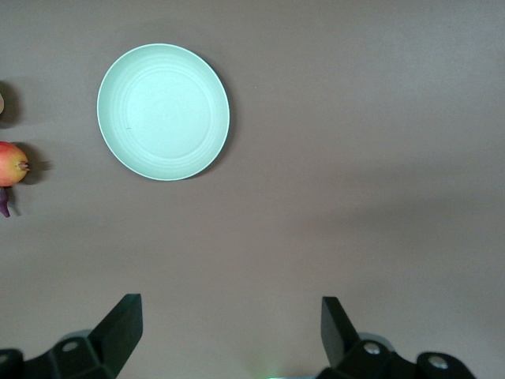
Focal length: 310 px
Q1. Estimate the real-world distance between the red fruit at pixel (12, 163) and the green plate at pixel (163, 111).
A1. Roughly 10.6 in.

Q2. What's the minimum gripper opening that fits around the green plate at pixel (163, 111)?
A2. Maybe 8.9 in.

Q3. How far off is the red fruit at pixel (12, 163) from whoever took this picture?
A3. Somewhere near 20.2 in.

